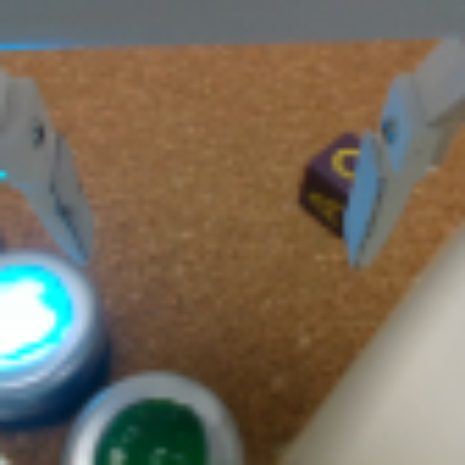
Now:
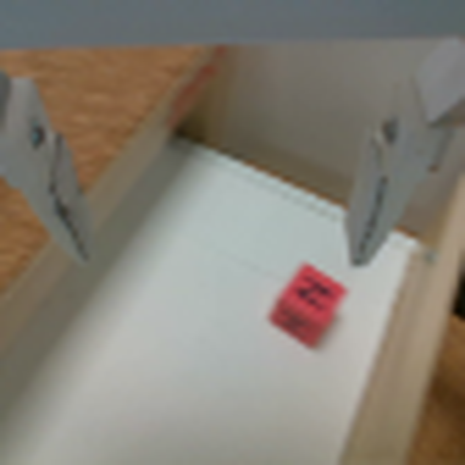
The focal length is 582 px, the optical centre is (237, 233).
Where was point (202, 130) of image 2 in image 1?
out of view
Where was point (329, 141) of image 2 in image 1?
out of view
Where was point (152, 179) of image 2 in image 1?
[429, 237]
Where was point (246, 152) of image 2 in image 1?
out of view
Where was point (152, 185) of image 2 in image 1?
[429, 243]
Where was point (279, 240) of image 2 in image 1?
out of view
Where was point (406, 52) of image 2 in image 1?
out of view
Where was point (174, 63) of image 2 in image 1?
out of view
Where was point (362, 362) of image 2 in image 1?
out of view
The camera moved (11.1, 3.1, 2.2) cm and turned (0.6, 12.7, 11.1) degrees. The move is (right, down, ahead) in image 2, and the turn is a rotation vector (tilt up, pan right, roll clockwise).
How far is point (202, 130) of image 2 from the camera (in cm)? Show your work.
In image 1: out of view, so can't triangulate
Depth by eye ≈ 49.3 cm
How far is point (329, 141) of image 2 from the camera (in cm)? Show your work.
In image 1: out of view, so can't triangulate
Depth by eye ≈ 56.2 cm
